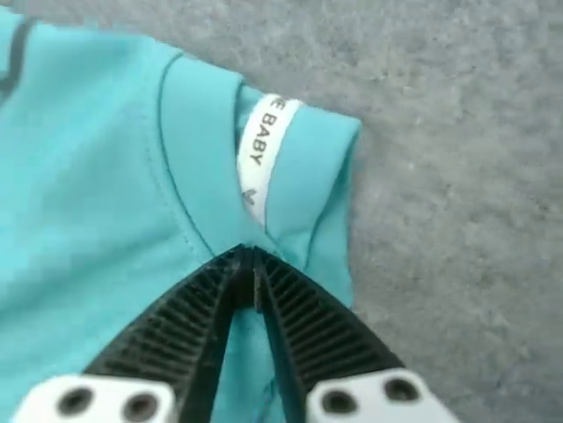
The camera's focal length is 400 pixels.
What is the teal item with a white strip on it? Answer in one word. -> Garment
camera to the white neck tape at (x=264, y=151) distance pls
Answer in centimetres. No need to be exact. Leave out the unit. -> 12
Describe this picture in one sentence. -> A gripper with black fingers is over a teal garment with a white strip of lettering, lying on a grey surface.
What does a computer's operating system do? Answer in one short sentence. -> It manages the computer's hardware and lets other programs run.
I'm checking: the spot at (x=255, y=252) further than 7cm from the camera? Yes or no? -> yes
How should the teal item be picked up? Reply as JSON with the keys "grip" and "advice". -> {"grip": "pinch", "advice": "Pinch a fold of the fabric and lift it gently so it does not slip or stretch."}
